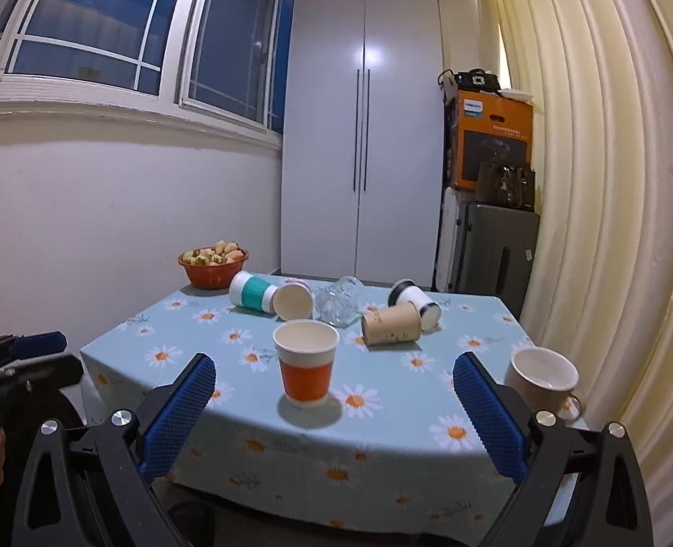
Measured point to point, the surface at 501,129 and the surface at 235,235 are 1.49 m apart.
Measured point to point, the surface at 577,342 and the surface at 155,159 are 1.62 m apart.
Measured point to point, the surface at 245,122 and the surface at 487,115 are 1.26 m apart.
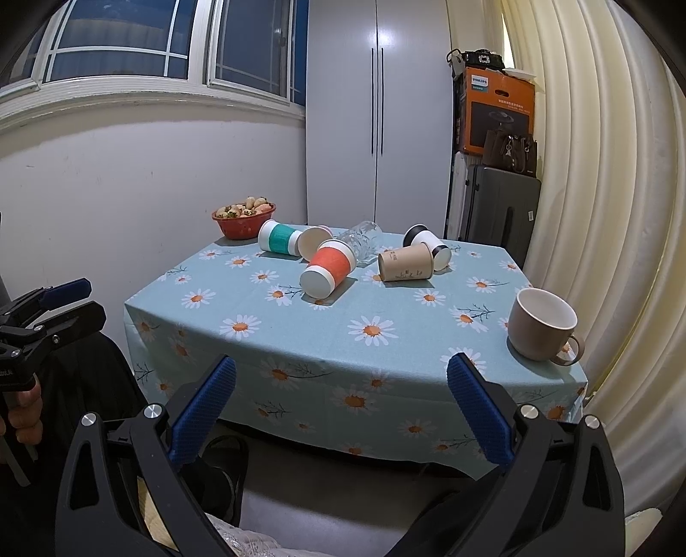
Measured point to point, the surface at 340,113 and the surface at 387,71 are 0.46 m apart.
Measured point to point, the surface at 465,77 and the surface at 219,453 are 1.95 m apart.
Measured point to point, the surface at 324,190 and the surface at 236,96 are 1.00 m apart.
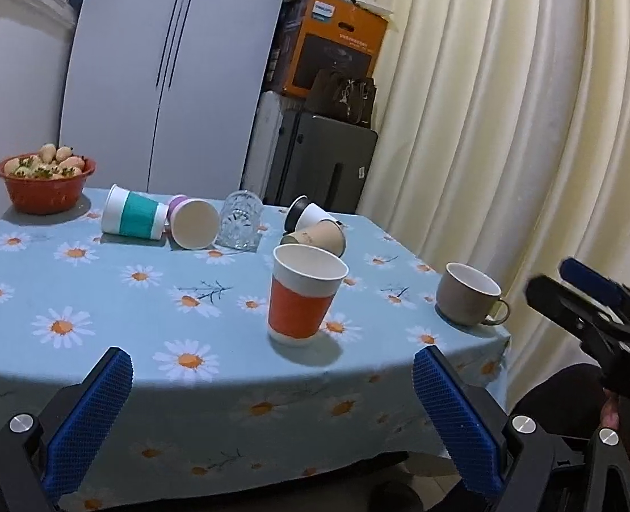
Measured point to point, the surface at 176,42 and the surface at 76,90 are 0.54 m apart.
Measured point to point, the surface at 336,108 and the surface at 273,228 are 0.97 m apart.
Measured point to point, the surface at 172,105 and the surface at 365,227 are 1.27 m apart.
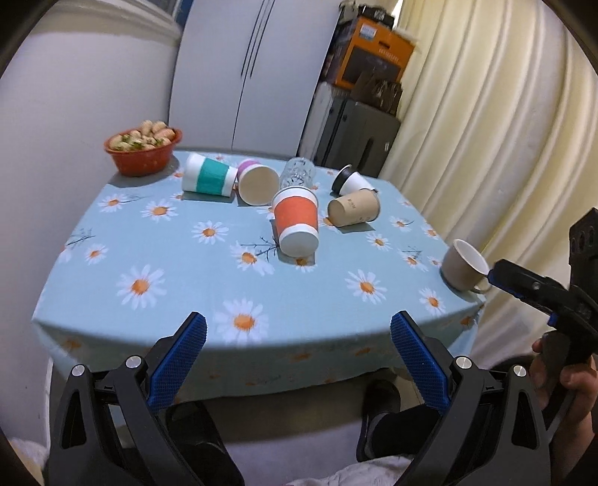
Measured point to point, the surface at 246,93 and the surface at 327,212 are 1.39 m apart.
Measured point to point, the surface at 320,341 and the surface at 344,278 are 0.11 m apart.
Measured point to point, the surface at 214,102 and the surface at 335,210 are 1.44 m apart.
